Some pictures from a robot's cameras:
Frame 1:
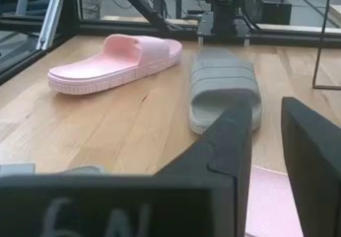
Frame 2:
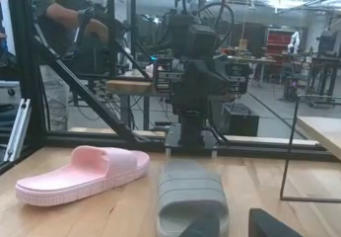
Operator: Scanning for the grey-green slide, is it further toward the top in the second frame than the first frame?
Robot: no
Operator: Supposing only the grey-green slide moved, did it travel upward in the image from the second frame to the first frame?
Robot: yes
